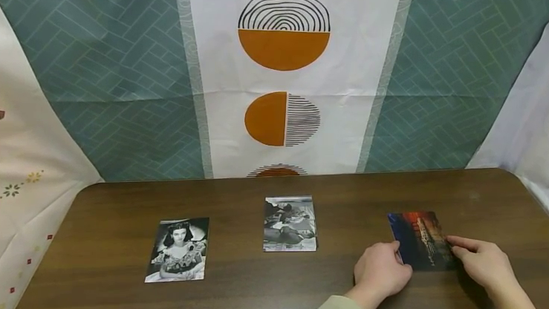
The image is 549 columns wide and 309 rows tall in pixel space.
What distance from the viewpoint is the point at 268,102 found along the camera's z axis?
0.670 meters

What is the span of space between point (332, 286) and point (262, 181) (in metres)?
0.305

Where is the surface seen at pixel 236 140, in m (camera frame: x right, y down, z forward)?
(-0.079, -0.034, 0.739)

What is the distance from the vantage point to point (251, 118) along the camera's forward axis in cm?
70.1

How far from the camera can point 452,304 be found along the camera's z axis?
573 mm

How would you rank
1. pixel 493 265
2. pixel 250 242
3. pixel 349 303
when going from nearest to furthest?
1. pixel 349 303
2. pixel 493 265
3. pixel 250 242

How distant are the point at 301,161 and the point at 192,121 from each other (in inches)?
10.00

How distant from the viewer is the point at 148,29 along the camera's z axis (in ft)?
1.803

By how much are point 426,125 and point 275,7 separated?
408mm

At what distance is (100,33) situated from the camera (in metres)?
0.527

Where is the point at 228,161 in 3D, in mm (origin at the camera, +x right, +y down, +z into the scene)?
(-101, 17, 777)

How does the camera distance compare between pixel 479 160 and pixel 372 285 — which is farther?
pixel 479 160

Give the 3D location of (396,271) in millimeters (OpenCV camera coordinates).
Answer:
(189, 201, 535)

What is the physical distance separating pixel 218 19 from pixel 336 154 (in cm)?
38.9

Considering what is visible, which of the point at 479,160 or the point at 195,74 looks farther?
the point at 479,160

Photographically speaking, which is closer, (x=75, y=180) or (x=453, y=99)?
(x=453, y=99)

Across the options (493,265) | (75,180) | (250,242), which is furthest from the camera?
(75,180)

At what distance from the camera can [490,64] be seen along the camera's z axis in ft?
2.040

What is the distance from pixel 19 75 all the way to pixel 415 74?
0.652m

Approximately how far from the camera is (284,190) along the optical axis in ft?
2.563

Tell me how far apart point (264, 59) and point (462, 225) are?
0.524m

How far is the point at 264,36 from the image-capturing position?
58.7 centimetres

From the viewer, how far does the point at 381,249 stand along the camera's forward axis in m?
0.582
